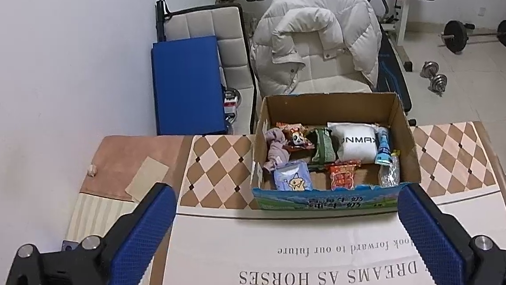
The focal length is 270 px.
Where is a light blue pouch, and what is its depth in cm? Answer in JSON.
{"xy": [293, 179], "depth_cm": 58.6}
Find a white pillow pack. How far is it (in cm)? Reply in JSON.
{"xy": [357, 143], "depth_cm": 60.3}
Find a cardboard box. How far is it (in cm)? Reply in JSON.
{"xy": [410, 154], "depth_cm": 54.4}
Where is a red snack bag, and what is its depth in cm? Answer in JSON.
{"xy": [344, 174], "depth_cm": 57.8}
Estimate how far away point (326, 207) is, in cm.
54.5
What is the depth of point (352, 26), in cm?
113.8
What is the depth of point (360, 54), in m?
1.173
